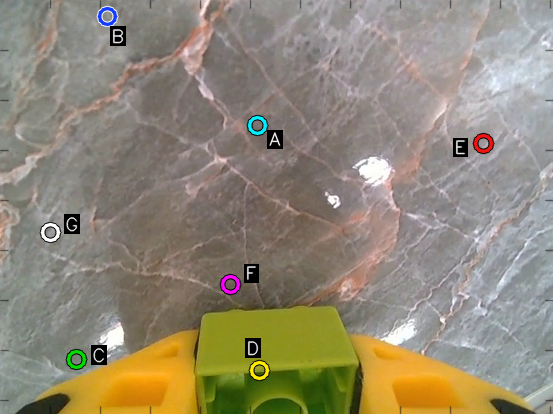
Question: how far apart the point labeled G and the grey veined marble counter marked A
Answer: 50mm

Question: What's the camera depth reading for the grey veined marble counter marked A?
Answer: 81mm

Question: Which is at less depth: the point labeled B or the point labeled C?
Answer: The point labeled B

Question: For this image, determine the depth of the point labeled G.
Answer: 80mm

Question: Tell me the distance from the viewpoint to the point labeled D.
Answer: 73mm

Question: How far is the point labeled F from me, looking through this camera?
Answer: 92mm

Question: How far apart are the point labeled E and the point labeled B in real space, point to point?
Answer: 86mm

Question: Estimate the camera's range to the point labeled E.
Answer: 92mm

